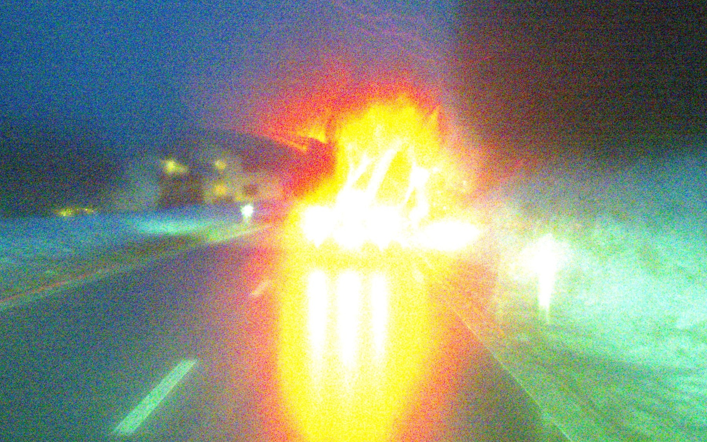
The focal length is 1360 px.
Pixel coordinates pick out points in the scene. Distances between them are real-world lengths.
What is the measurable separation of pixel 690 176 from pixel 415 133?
44.6m

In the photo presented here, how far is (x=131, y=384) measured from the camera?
35.2ft

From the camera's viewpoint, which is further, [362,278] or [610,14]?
[610,14]

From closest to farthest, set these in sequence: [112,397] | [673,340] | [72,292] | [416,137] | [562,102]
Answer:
[112,397], [673,340], [72,292], [562,102], [416,137]

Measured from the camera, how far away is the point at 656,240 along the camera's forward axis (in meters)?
18.5

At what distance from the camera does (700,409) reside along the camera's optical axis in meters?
9.33

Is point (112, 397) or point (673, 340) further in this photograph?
point (673, 340)

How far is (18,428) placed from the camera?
8895 millimetres

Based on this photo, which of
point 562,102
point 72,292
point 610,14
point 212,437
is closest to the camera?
point 212,437

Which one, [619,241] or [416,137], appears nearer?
[619,241]

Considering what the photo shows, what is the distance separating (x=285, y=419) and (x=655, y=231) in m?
10.7

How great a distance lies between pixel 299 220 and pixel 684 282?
14.8 m

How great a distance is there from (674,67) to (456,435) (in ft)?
57.0

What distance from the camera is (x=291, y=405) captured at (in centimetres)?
970

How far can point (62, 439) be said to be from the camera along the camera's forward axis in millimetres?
8311

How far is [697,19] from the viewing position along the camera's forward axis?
901 inches

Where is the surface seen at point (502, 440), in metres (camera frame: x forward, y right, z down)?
(8.43, 0.92, 1.35)

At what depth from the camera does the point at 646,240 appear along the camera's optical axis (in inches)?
738

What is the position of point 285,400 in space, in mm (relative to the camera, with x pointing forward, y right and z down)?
(9905, -497, 1296)

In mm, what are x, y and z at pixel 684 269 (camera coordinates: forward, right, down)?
(16103, 3919, 565)

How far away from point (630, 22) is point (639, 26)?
0.81 feet

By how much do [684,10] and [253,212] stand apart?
135 ft

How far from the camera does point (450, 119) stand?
64665 mm
